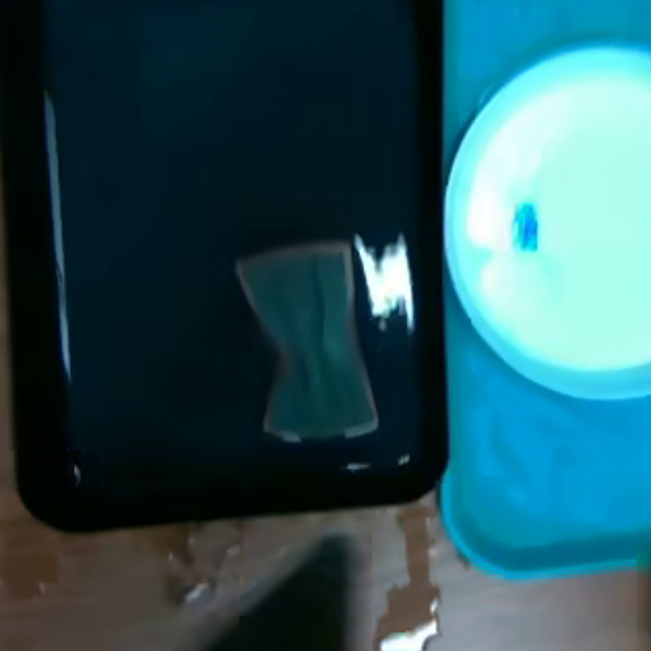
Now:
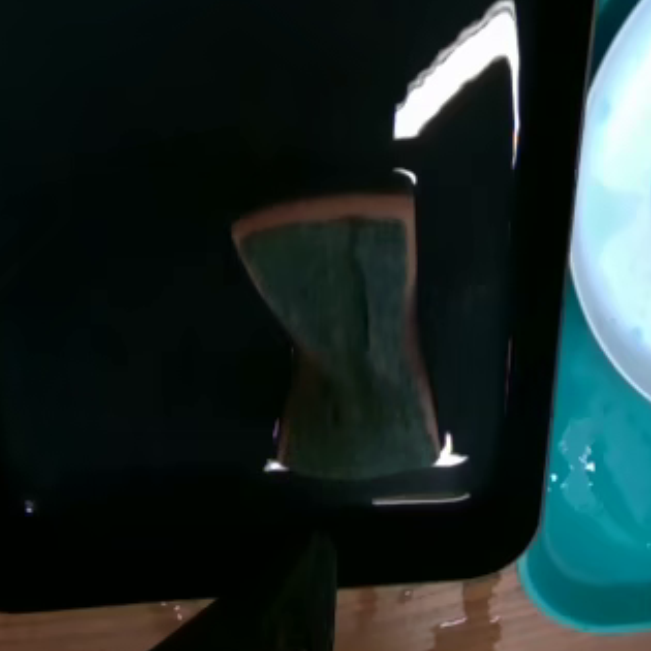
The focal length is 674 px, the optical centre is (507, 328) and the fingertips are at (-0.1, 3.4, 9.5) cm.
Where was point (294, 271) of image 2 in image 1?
[275, 288]
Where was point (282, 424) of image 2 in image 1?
[268, 398]
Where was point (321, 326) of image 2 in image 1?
[294, 325]
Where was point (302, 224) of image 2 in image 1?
[280, 259]
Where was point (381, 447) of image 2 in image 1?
[336, 410]
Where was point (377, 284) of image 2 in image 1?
[329, 295]
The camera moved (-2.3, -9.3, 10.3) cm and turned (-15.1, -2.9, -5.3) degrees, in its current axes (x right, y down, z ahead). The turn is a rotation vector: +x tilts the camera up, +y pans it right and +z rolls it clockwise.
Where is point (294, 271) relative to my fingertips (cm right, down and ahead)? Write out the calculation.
In image 1: (275, 288)
Lens distortion: small
Corrected for the turn = (275, 288) rotated by (15.1, 2.9, 5.3) degrees = (314, 84)
Parallax in y = 84 − 271 = -187 px
Pixels from centre = 84 − 328 = -244 px
Depth = (focal length × move down − pixels from centre × move ahead) ÷ parallax = (674 × (-9.3) − (-244) × 10.3) ÷ (-187) = (-6268.2 − (-2513.2)) ÷ (-187) = -3755 ÷ (-187) = 20.1 cm
Right of the camera = (x − centre x) × depth ÷ focal length = (294 − 507) × 20.1 ÷ 674 = -6.4 cm
Down from the camera = (y − centre y) × depth ÷ focal length = (271 − 328) × 20.1 ÷ 674 = -1.7 cm
From the fingertips = (right, down, depth) − fingertips = (-6.4, -1.7, 20.1) − (-0.1, 3.4, 9.5) = (-6.3, -5.1, 10.6) cm
Between the fingers? no
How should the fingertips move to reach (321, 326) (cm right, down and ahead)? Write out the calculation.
In image 1: (294, 325)
Lens distortion: small
Corrected for the turn = (294, 325) rotated by (15.1, 2.9, 5.3) degrees = (333, 126)
Parallax in y = 126 − 326 = -200 px
Pixels from centre = 126 − 328 = -202 px
Depth = (focal length × move down − pixels from centre × move ahead) ÷ parallax = (674 × (-9.3) − (-202) × 10.3) ÷ (-200) = (-6268.2 − (-2080.6)) ÷ (-200) = -4187.6 ÷ (-200) = 20.9 cm
Right of the camera = (x − centre x) × depth ÷ focal length = (321 − 507) × 20.9 ÷ 674 = -5.8 cm
Down from the camera = (y − centre y) × depth ÷ focal length = (326 − 328) × 20.9 ÷ 674 = -0.1 cm
From the fingertips = (right, down, depth) − fingertips = (-5.8, -0.1, 20.9) − (-0.1, 3.4, 9.5) = (-5.7, -3.5, 11.4) cm
Between the fingers? no
